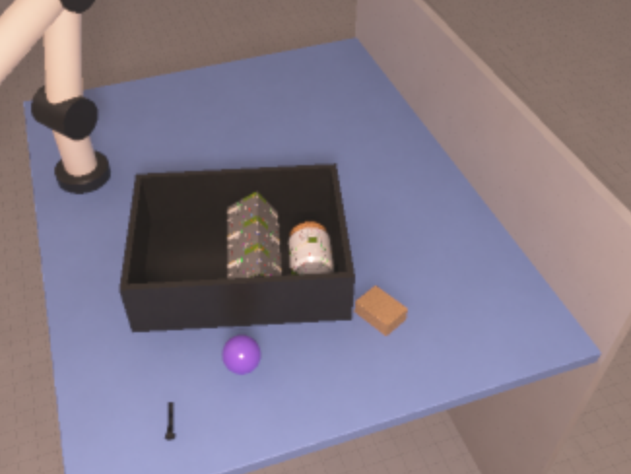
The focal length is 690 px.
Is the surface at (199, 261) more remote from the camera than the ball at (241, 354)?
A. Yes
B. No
A. Yes
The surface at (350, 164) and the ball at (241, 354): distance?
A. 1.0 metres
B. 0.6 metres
B. 0.6 metres
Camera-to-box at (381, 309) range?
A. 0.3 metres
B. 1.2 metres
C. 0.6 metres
B. 1.2 metres
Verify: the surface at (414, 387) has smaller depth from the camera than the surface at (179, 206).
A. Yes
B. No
A. Yes
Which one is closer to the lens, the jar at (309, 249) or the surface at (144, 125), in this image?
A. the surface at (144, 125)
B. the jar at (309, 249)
B. the jar at (309, 249)
